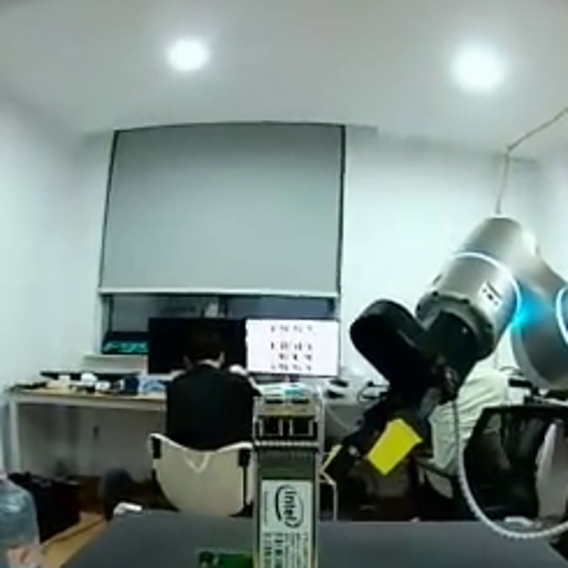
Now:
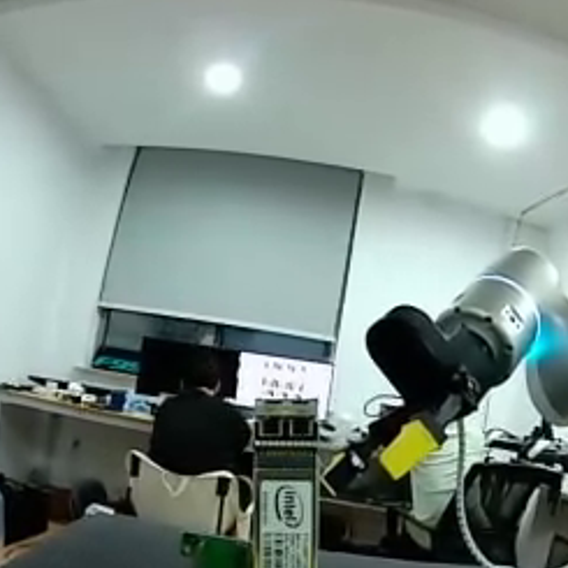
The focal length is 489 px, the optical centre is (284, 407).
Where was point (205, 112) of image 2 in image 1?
[177, 89]
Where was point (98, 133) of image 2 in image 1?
[75, 124]
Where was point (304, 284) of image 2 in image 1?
[302, 242]
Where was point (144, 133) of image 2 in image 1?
[121, 117]
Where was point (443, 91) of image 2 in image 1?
[414, 40]
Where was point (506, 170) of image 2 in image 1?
[487, 110]
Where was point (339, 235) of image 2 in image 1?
[329, 190]
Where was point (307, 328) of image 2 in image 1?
[309, 286]
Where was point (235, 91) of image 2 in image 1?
[202, 65]
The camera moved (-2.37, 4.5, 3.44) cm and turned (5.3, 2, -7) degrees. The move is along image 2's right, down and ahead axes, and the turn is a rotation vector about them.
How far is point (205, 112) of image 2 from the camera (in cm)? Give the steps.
Match in image 1: (177, 89)
Lens distortion: too large to triangulate
Depth by eye ≈ 250.1 cm
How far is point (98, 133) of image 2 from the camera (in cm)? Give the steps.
Match in image 1: (75, 124)
Lens distortion: too large to triangulate
Depth by eye ≈ 283.6 cm
